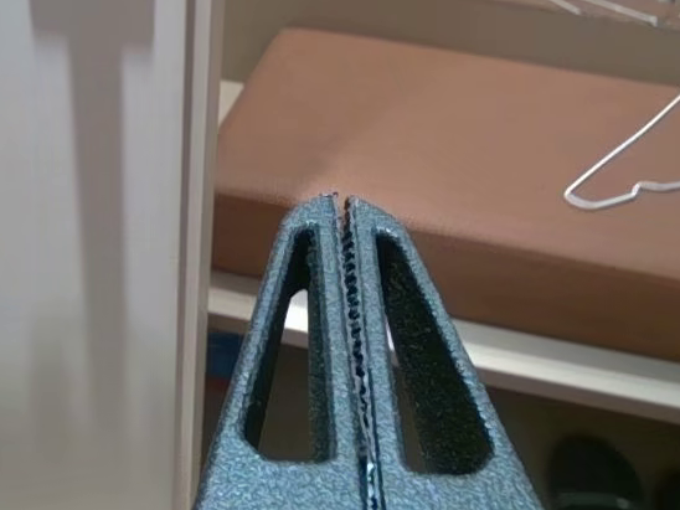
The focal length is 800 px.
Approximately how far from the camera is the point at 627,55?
101.2cm

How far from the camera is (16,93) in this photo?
0.496 m

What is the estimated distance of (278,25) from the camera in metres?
1.043

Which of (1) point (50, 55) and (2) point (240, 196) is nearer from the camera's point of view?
(1) point (50, 55)

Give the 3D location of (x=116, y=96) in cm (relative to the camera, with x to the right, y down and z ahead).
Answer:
(-14.0, -9.9, 49.3)

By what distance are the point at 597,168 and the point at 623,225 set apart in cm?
10.0

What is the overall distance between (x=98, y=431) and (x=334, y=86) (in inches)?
17.68

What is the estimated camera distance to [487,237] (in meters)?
0.681

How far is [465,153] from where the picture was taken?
31.05 inches

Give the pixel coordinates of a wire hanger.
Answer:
(674,156)

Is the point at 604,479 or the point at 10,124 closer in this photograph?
the point at 10,124

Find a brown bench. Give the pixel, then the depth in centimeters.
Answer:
(457, 176), 74.9 centimeters

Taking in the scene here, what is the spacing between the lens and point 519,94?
3.030ft

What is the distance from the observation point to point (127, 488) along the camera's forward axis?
2.229 feet

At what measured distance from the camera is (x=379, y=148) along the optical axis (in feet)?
2.551

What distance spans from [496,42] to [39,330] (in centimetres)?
68.0

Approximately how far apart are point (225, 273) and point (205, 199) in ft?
0.650

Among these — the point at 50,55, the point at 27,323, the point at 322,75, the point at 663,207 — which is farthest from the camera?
the point at 322,75

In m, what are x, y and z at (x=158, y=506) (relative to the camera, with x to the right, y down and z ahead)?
(-0.159, 0.219, 0.686)
